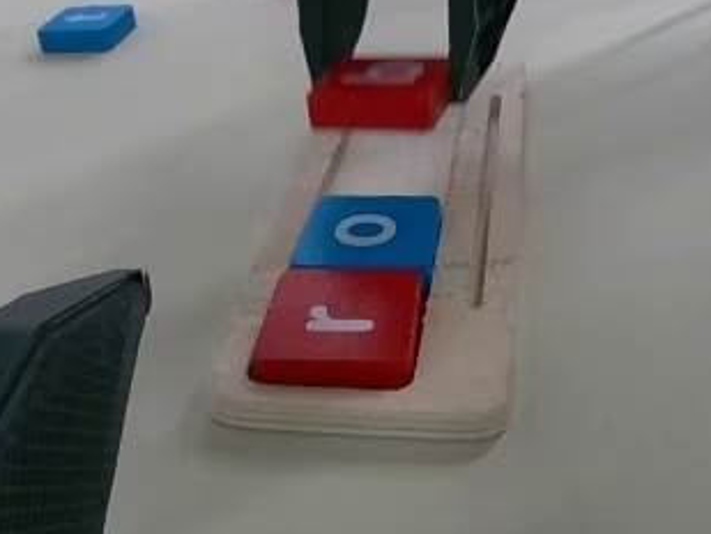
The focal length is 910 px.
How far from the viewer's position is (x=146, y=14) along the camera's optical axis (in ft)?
1.28

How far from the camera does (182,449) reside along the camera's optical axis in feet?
0.56

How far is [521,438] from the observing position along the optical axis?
0.17 metres

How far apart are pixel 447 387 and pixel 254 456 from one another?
0.125 feet

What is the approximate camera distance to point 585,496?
0.15 metres

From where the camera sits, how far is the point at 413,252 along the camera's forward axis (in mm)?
195

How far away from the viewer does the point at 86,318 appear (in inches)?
3.27

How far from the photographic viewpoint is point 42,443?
0.07 metres

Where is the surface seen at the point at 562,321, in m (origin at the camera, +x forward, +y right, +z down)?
(0.191, 0.045, 0.012)

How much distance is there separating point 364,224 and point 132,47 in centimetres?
19.3

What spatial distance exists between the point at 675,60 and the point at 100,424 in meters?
0.25

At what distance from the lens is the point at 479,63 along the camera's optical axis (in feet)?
0.79

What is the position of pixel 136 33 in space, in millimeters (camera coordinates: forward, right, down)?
(372, -91, -97)

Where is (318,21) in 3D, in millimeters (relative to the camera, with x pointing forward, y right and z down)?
(243, -10, -67)

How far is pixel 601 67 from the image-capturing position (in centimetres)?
27.6
